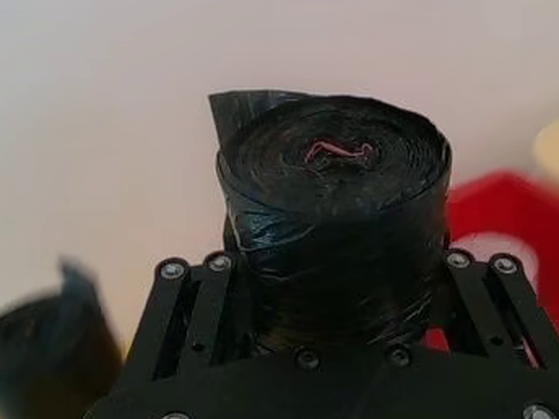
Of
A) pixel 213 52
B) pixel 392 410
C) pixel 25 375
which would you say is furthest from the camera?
pixel 213 52

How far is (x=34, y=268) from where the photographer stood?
416mm

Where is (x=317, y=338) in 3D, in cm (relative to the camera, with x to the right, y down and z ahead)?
(0.9, 2.8, 14.5)

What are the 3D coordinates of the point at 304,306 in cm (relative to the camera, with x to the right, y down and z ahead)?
(0.6, 2.1, 14.1)

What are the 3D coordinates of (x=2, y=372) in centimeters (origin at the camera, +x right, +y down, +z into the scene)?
(-9.1, 5.4, 22.4)

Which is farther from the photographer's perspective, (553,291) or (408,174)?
(553,291)

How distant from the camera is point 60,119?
14.98 inches

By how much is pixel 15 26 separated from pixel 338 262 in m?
0.288

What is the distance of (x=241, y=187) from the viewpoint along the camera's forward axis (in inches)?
5.35

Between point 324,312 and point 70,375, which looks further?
point 70,375

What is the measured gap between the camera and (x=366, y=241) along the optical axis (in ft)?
0.422

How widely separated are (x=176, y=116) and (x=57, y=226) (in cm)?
9.9

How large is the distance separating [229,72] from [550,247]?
233 mm

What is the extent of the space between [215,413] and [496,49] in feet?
1.481

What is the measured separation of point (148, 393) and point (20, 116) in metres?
0.299

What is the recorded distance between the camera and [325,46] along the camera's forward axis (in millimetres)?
428

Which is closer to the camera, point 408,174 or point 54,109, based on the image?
point 408,174

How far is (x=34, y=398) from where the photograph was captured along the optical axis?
0.225m

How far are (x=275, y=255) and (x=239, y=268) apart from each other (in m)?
0.021

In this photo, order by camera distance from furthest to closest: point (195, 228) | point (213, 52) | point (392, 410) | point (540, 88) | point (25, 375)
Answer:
point (540, 88) → point (195, 228) → point (213, 52) → point (25, 375) → point (392, 410)

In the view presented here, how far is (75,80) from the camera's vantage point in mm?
374

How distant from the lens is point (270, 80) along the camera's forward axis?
423 millimetres

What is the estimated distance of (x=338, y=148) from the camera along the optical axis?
14.3 cm
